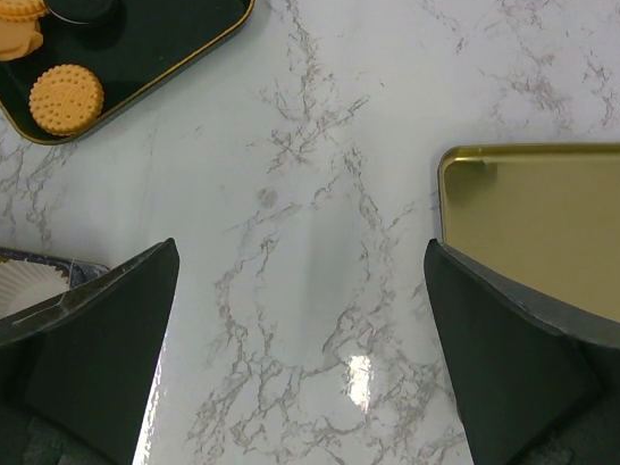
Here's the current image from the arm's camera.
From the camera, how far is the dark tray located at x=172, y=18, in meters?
About 0.314 m.

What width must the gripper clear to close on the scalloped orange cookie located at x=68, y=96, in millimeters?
Something like 48 mm.

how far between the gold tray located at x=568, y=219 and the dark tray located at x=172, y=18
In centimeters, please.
About 30.1 cm.

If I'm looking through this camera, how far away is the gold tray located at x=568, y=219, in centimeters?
Somewhere near 28.4 cm.

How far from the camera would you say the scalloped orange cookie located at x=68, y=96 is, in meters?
The camera is 0.289 m from the scalloped orange cookie located at x=68, y=96.

